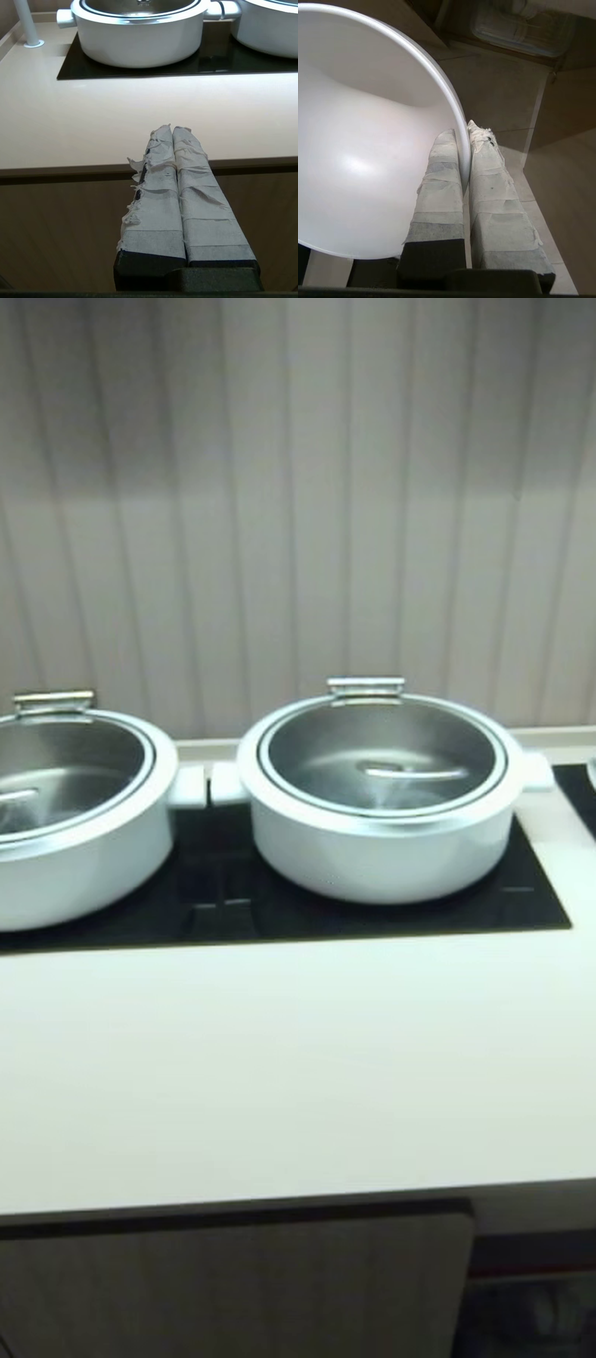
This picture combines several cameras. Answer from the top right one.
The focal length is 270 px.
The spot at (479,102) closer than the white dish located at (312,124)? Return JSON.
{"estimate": false}

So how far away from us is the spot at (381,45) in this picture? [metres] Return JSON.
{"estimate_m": 0.124}

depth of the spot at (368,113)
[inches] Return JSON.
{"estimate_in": 6.6}

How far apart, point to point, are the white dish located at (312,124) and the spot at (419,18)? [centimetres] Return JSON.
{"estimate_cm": 43.8}

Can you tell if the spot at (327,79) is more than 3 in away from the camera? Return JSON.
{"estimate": true}

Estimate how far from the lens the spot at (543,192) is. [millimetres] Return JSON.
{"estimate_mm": 818}

